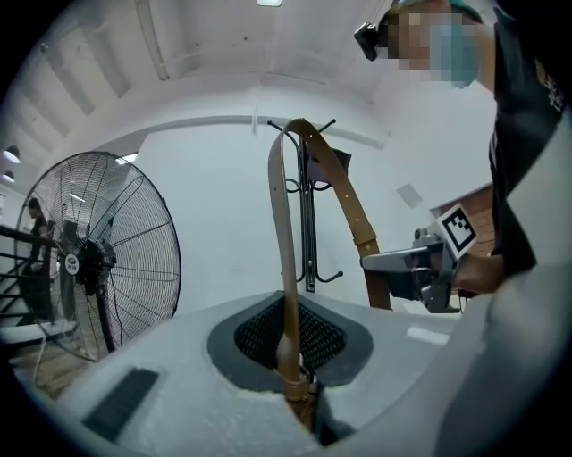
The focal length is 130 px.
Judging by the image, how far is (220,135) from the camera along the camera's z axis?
83.6cm

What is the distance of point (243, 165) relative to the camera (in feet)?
2.63

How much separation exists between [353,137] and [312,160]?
1004mm

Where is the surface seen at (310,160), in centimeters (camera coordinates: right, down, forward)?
(8.5, -24.1, 44.9)

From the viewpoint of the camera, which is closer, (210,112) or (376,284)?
(376,284)

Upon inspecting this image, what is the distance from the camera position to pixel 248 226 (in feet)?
2.36

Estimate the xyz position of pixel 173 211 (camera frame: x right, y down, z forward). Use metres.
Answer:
(-0.671, -0.092, 0.664)

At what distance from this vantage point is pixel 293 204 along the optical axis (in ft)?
2.52

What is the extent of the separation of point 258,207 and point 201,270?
46.6 centimetres

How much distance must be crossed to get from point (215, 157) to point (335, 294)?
3.760ft

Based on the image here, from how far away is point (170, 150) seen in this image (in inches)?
29.50

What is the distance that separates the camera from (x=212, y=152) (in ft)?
2.60

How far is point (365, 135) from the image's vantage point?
3.439 feet

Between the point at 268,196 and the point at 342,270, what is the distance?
618 mm

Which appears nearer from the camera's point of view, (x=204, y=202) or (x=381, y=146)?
(x=204, y=202)

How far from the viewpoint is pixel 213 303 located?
0.59m

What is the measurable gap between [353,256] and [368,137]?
1.15 meters

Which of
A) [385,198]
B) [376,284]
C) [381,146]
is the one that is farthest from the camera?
[381,146]

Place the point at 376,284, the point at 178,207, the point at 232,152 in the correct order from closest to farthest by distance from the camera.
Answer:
1. the point at 376,284
2. the point at 178,207
3. the point at 232,152

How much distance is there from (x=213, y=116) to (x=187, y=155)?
1.296 feet

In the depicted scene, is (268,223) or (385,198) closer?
(268,223)

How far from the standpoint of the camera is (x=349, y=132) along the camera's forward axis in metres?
1.01

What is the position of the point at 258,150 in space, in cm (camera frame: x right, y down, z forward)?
(-19.3, -53.3, 84.7)
